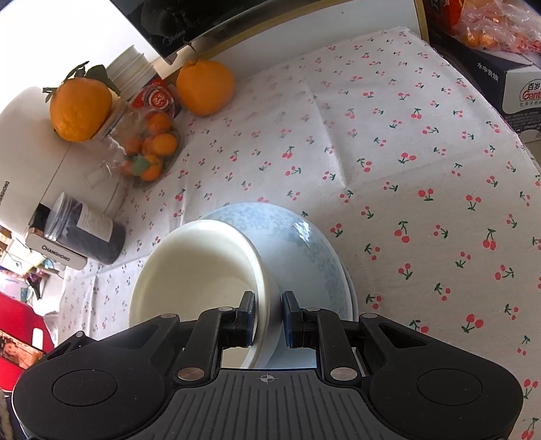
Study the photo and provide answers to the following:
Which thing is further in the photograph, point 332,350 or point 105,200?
point 105,200

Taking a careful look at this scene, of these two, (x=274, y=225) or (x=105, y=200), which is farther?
(x=105, y=200)

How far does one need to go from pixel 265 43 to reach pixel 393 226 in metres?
0.372

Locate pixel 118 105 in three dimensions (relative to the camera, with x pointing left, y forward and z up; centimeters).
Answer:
(21.2, 29.7, 16.4)

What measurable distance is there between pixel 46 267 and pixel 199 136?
143.2 cm

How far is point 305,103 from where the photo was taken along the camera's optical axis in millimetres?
304

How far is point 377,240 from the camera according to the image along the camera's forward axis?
0.189 m

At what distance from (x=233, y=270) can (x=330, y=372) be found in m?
0.108

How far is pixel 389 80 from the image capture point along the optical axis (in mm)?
264

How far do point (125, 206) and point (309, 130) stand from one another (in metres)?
0.317

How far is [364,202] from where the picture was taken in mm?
208

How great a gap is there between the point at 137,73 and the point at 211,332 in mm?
431

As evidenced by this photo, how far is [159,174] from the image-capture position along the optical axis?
0.362 m

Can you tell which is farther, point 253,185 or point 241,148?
point 241,148

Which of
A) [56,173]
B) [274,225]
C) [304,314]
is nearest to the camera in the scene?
[304,314]

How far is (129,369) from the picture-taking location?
0.166 feet

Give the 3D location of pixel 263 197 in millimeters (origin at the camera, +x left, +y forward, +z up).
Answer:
(7, 260, 22)

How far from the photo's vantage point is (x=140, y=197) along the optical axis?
0.375m

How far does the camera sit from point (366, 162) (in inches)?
8.90

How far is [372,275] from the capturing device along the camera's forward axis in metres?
0.178

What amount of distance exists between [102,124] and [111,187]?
4.65 inches

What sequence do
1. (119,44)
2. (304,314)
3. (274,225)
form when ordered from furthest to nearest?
(119,44) → (274,225) → (304,314)

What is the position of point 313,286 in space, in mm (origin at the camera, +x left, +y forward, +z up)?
(-25, 147, -38)
